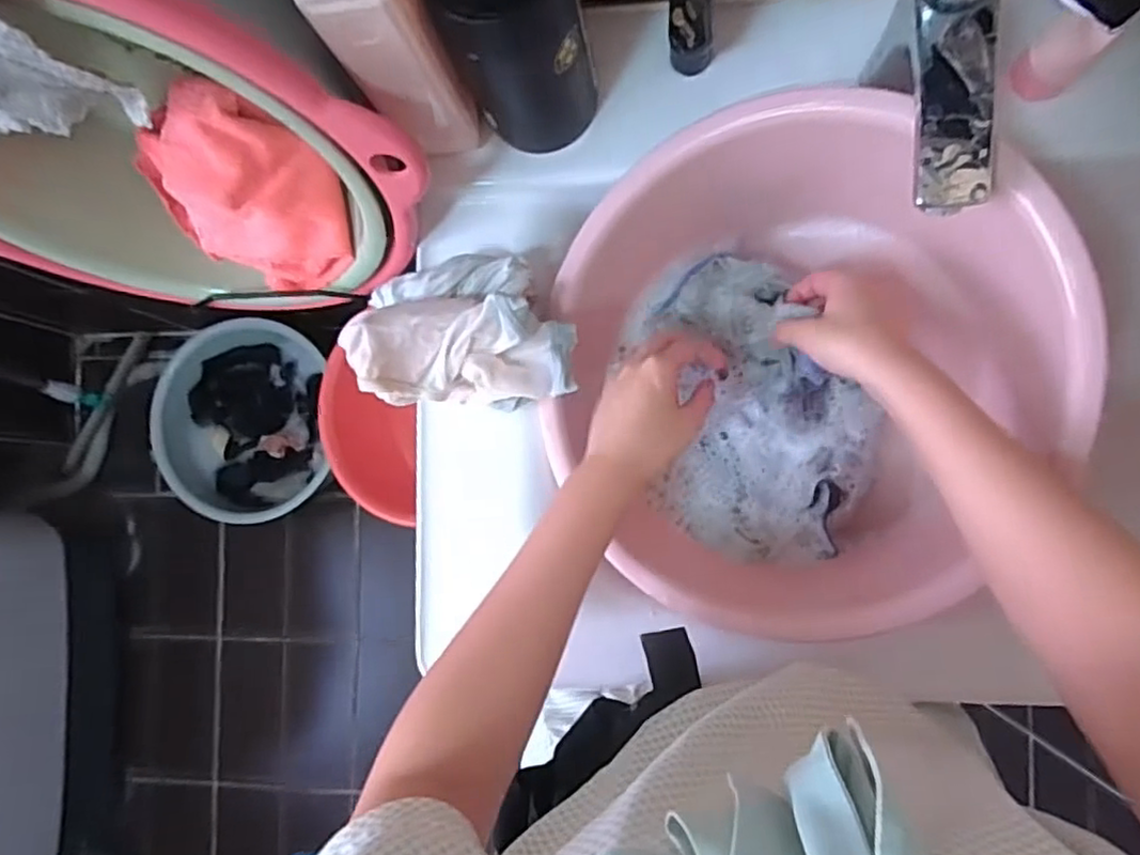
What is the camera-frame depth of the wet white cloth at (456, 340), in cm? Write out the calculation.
Edges: (338, 340), (574, 340)
Physical size across the line of sight ≈ 16.7 cm
Apparent size = 574 - 338 = 236 px
Focal length ≈ 690 px
Depth = focal length · physical size / apparent size = 690 · 16.7 / 236 = 48.8 cm
